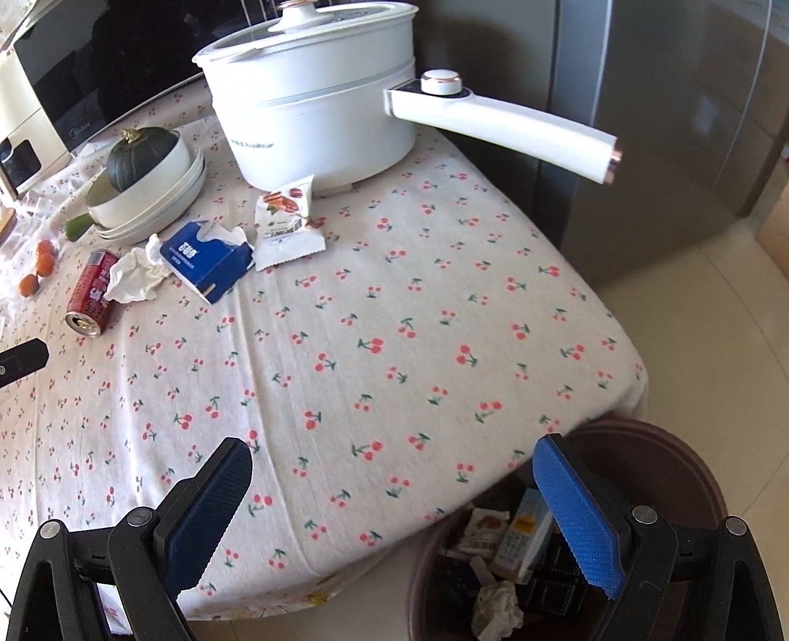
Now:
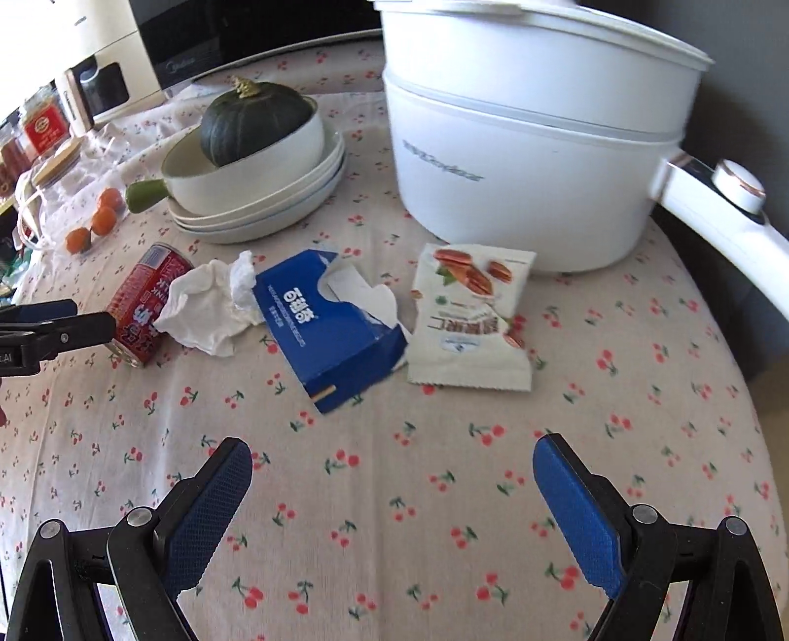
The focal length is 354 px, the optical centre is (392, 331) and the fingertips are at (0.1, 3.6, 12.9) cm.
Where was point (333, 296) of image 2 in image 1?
[206, 238]
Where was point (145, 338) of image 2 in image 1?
[100, 308]
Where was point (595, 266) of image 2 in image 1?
[373, 173]
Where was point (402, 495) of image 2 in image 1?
[261, 328]
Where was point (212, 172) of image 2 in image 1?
[119, 195]
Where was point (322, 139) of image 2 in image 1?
[187, 155]
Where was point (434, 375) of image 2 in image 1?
[269, 261]
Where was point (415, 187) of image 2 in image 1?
[245, 165]
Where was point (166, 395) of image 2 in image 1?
[120, 339]
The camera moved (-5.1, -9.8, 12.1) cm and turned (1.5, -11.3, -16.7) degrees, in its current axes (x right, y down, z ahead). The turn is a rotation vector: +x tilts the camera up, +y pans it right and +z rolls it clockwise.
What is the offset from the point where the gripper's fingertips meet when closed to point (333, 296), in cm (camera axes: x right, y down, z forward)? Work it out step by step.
In image 1: (206, 238)
Lens distortion: too large to triangulate
Depth by eye ≈ 20.2 cm
Right of the camera = (x - centre x) · depth / focal length = (333 - 392) · 20.2 / 354 = -3.4 cm
Down from the camera = (y - centre y) · depth / focal length = (296 - 331) · 20.2 / 354 = -2.0 cm
Offset = (right, down, depth) - fingertips = (-3.4, -2.0, 20.2) - (0.1, 3.6, 12.9) = (-3.5, -5.6, 7.3) cm
Between the fingers? no
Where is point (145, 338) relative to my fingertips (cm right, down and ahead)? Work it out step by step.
In image 1: (100, 308)
Lens distortion: too large to triangulate
Depth by eye ≈ 20.9 cm
Right of the camera ≈ -17.8 cm
Down from the camera ≈ 0.5 cm
Offset = (right, down, depth) - fingertips = (-17.8, 0.5, 20.9) - (0.1, 3.6, 12.9) = (-17.9, -3.1, 8.0) cm
Between the fingers? no
